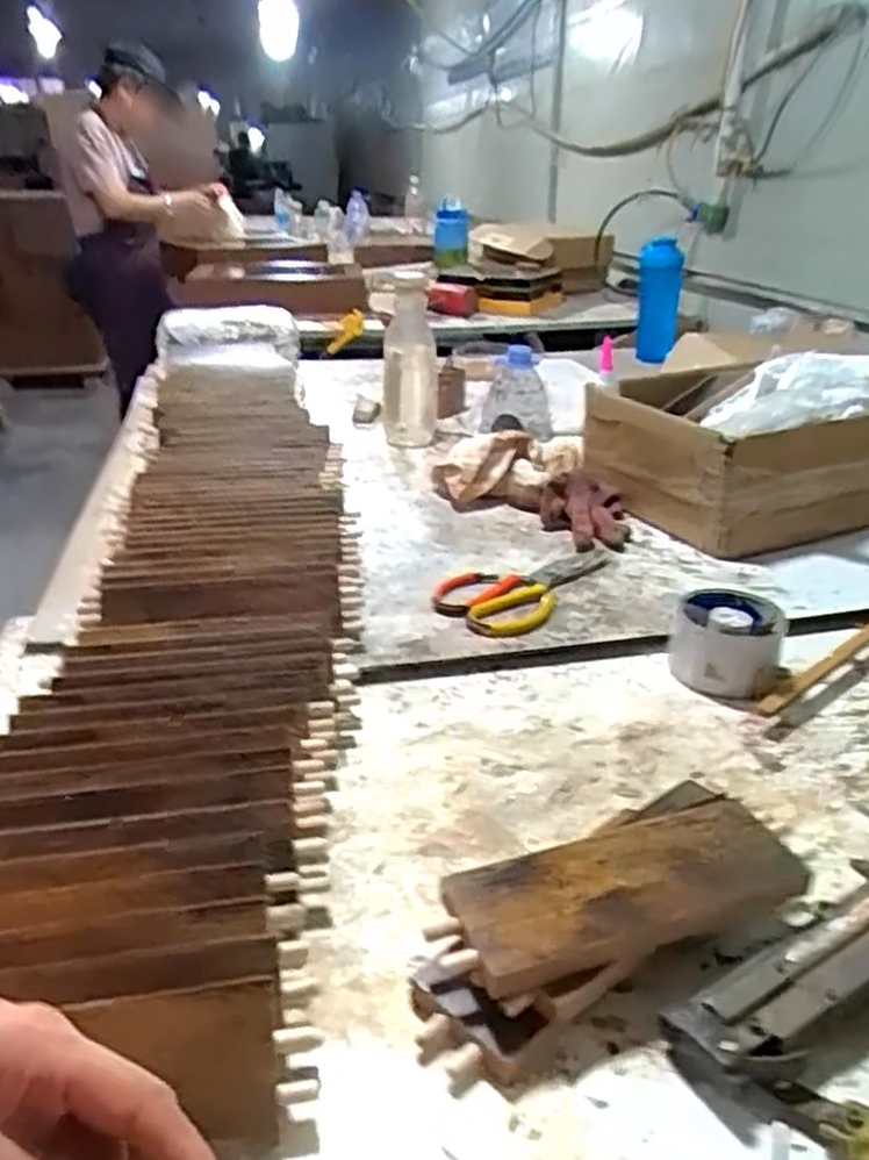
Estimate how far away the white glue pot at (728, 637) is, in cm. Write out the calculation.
Edge pixels: (668, 644), (783, 644)
Physical span ≈ 9.2 cm
Span in the image = 783 − 668 = 115 px
Focal length ≈ 880 px
Depth = focal length × physical span ÷ span in the image = 880 × 9.2 ÷ 115 = 70.4 cm
